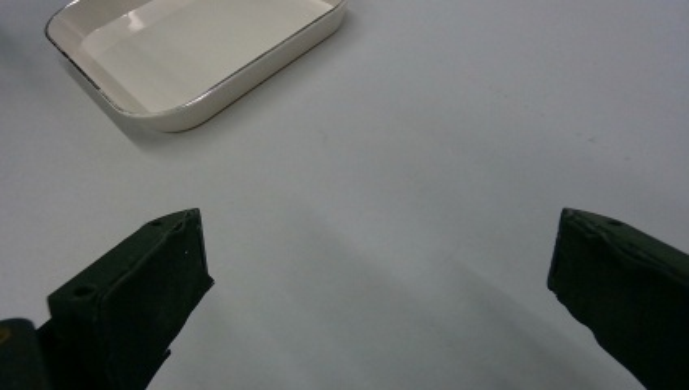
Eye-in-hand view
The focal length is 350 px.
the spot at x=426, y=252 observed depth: 131 millimeters
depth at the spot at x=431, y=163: 154 millimeters
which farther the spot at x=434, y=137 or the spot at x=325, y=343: The spot at x=434, y=137
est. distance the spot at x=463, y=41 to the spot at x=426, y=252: 131 millimeters
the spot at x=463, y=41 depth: 197 millimeters
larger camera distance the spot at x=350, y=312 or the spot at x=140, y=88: The spot at x=140, y=88
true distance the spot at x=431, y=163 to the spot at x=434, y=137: 15 millimeters
